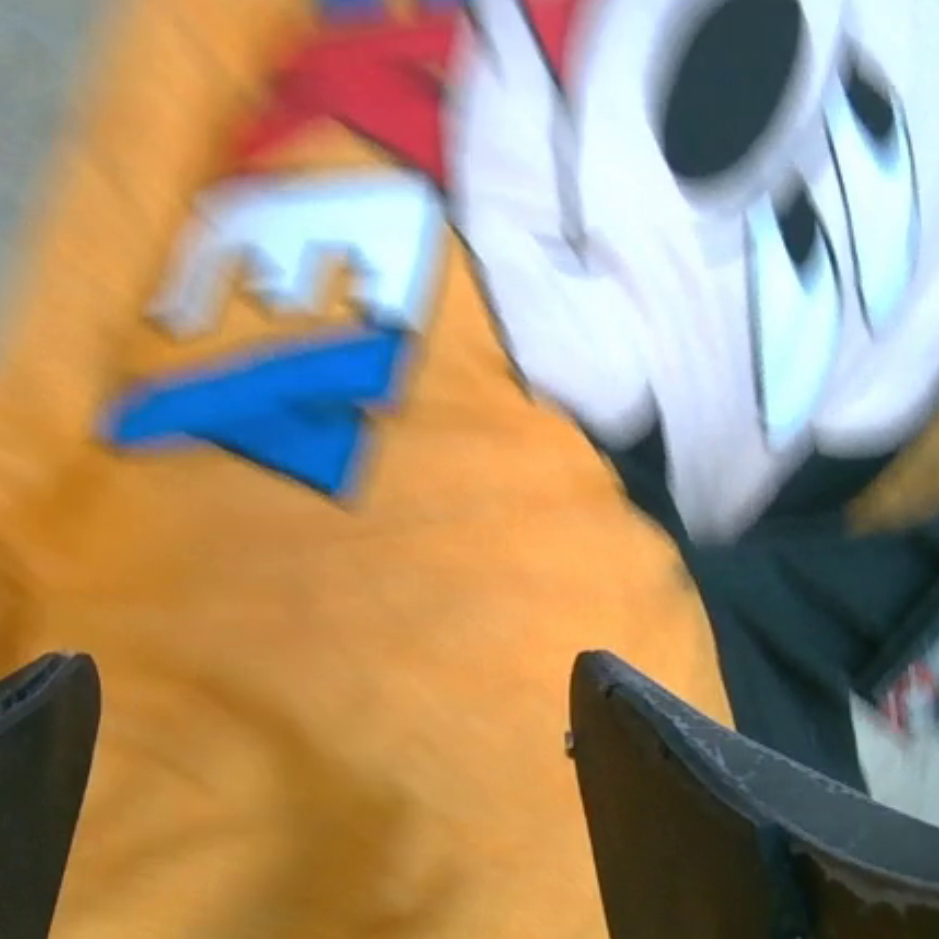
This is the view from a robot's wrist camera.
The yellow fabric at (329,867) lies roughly 6.2 cm from the fingertips.
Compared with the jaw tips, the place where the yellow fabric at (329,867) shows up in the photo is lower.
